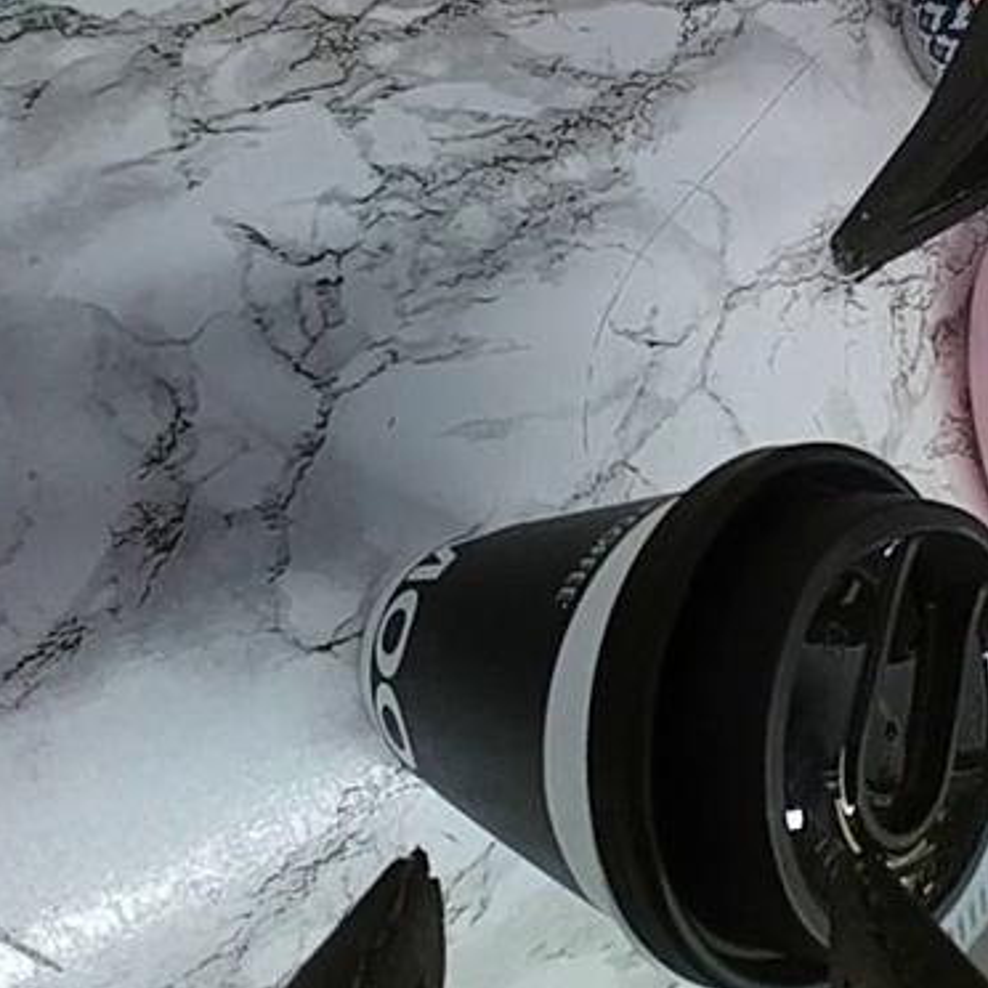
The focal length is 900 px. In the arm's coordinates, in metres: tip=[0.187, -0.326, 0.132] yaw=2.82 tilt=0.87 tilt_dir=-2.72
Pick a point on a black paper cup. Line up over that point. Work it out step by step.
Black paper cup: at (516, 699)
Spot straight below the gripper: (558, 866)
Gap right in the picture ≈ 0.009 m (measured parallel to the ground, though from here the point appears left of the landing spot)
Gap up in the picture ≈ 0.019 m
Picture right, in the arm's axes = (cos(yaw), sin(yaw)) = (cos(2.82), sin(2.82)) = (-0.949, 0.316)
Picture up, in the arm's axes = (-sin(yaw), cos(yaw)) = (-0.316, -0.949)
Move = gap right × picture right + gap up × picture up = 0.009 × (-0.949, 0.316) + 0.019 × (-0.316, -0.949) = (-0.015, -0.015) m
Target = tip + move = (0.187, -0.326) + (-0.015, -0.015) = (0.172, -0.341) m
Distance to move = √((-0.015)² + (-0.015)²) = 0.021 m
Lined up before the move (within 0.02 m)? 0.021 ≥ 0.02, so no
